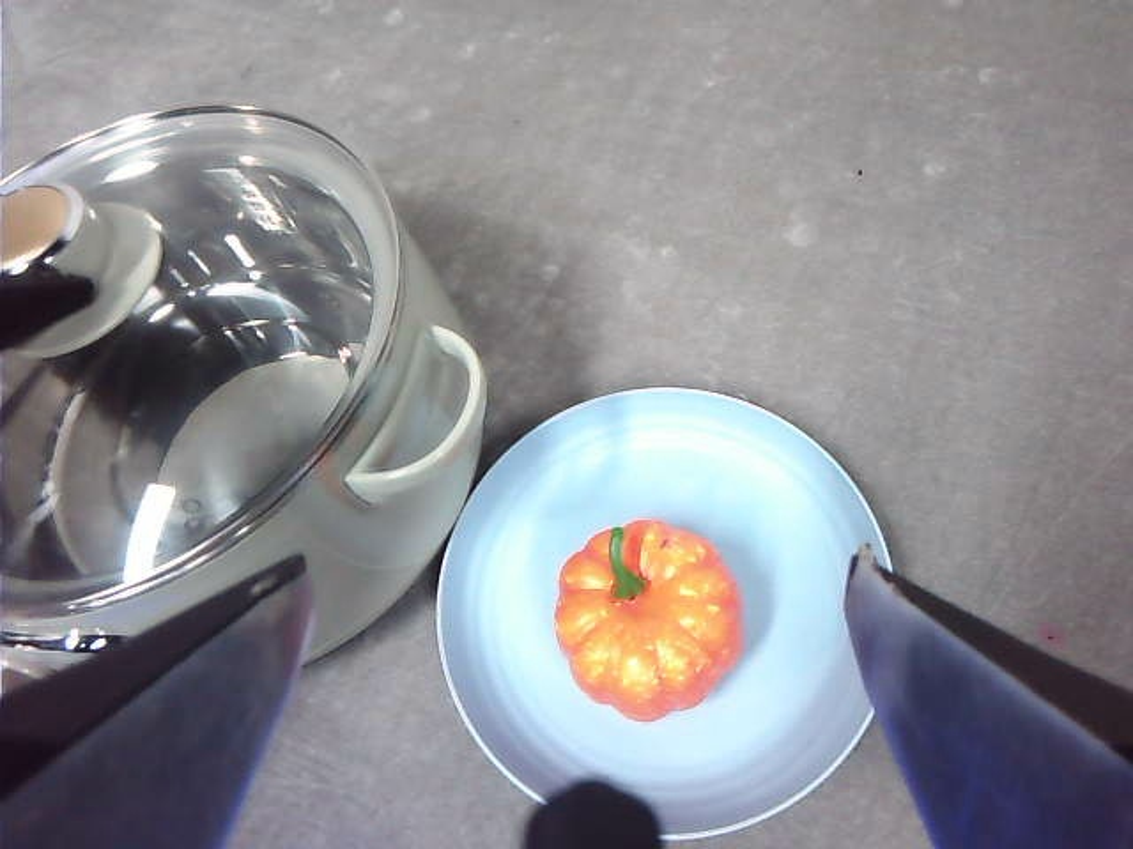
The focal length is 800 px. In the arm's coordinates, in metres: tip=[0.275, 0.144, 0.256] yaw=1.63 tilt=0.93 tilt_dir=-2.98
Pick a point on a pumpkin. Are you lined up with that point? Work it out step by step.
Pumpkin: pixel (647, 616)
Where the gripper would land if lowered vertically: (650, 782)
Offset right in the picture ≈ 0.003 m
Offset up in the picture ≈ 0.052 m
Picture right, in the arm's axes = (cos(yaw), sin(yaw)) = (cos(1.63), sin(1.63)) = (-0.059, 0.998)
Picture up, in the arm's axes = (-sin(yaw), cos(yaw)) = (-0.998, -0.059)
Move = offset right * picture right + offset up * picture up = 0.003 * (-0.059, 0.998) + 0.052 * (-0.998, -0.059) = (-0.052, 0.000) m
Target = tip + move = (0.275, 0.144) + (-0.052, 0.000) = (0.223, 0.144) m
Distance to move = sqrt((-0.052)^2 + 0.000^2) = 0.052 m
Lined up (within 0.02 m)? 0.052 >= 0.02, so no
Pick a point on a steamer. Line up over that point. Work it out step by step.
Steamer: pixel (399, 480)
Where the gripper would land if lowered vertically: (650, 782)
Offset right in the picture ≈ -0.082 m
Offset up in the picture ≈ 0.084 m
Picture right, in the arm's axes = (cos(yaw), sin(yaw)) = (cos(1.63), sin(1.63)) = (-0.059, 0.998)
Picture up, in the arm's axes = (-sin(yaw), cos(yaw)) = (-0.998, -0.059)
Move = offset right * picture right + offset up * picture up = -0.082 * (-0.059, 0.998) + 0.084 * (-0.998, -0.059) = (-0.079, -0.087) m
Target = tip + move = (0.275, 0.144) + (-0.079, -0.087) = (0.196, 0.057) m
Distance to move = sqrt((-0.079)^2 + (-0.087)^2) = 0.118 m
Lined up before moving (within 0.02 m)? 0.118 >= 0.02, so no
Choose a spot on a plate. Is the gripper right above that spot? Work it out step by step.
Plate: pixel (744, 460)
Where the gripper would land if lowered vertically: (650, 782)
Offset right in the picture ≈ 0.051 m
Offset up in the picture ≈ 0.141 m
Picture right, in the arm's axes = (cos(yaw), sin(yaw)) = (cos(1.63), sin(1.63)) = (-0.059, 0.998)
Picture up, in the arm's axes = (-sin(yaw), cos(yaw)) = (-0.998, -0.059)
Move = offset right * picture right + offset up * picture up = 0.051 * (-0.059, 0.998) + 0.141 * (-0.998, -0.059) = (-0.144, 0.043) m
Target = tip + move = (0.275, 0.144) + (-0.144, 0.043) = (0.131, 0.187) m
Distance to move = sqrt((-0.144)^2 + 0.043^2) = 0.150 m
Lined up (within 0.02 m)? 0.150 >= 0.02, so no
